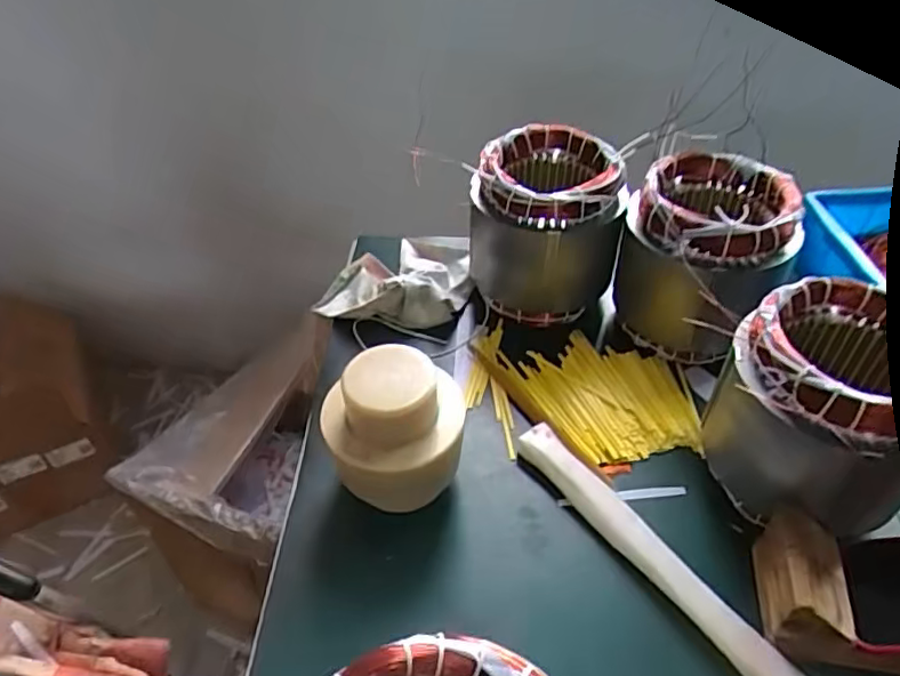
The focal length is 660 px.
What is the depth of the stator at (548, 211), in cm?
72.5
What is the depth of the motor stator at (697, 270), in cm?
67.5
